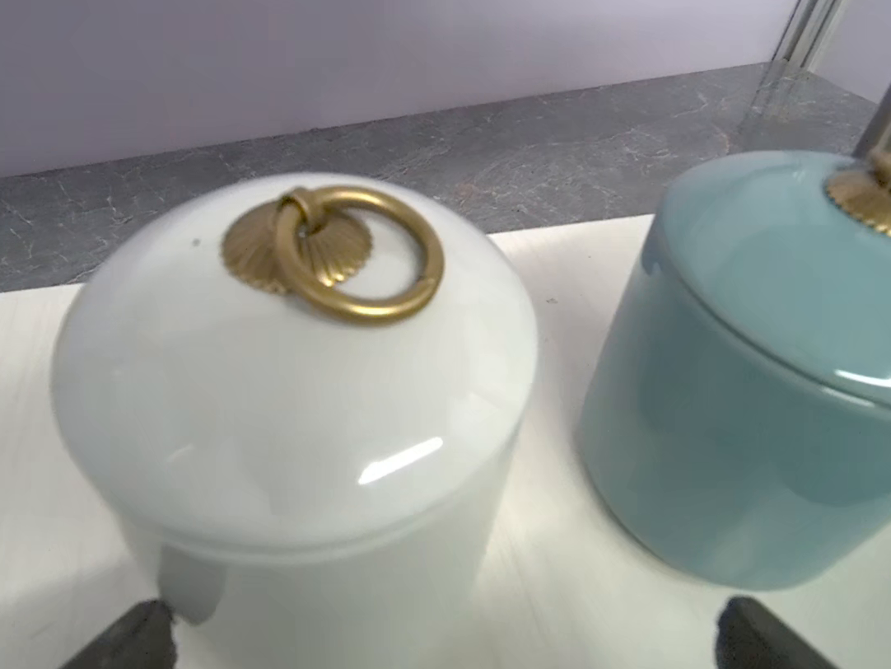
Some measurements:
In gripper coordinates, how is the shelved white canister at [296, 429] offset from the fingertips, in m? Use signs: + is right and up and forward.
(-0.017, 0.046, -0.008)
